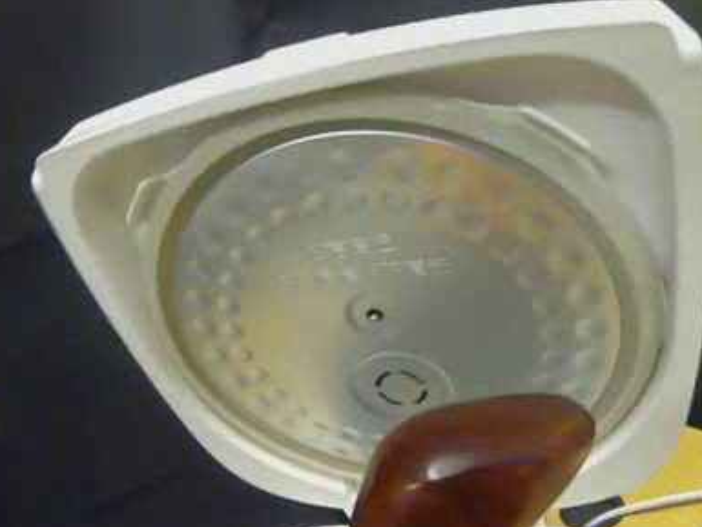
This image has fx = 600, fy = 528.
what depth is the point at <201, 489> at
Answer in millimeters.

Approximately 858 millimeters.

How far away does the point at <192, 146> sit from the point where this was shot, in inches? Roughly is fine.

Roughly 7 inches.

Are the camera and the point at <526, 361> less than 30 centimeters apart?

Yes.

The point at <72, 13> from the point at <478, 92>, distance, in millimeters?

670 millimeters or so.

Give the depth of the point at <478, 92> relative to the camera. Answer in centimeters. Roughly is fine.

14 centimeters from the camera.

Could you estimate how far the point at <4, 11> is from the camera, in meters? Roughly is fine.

Estimated at 0.55 meters.

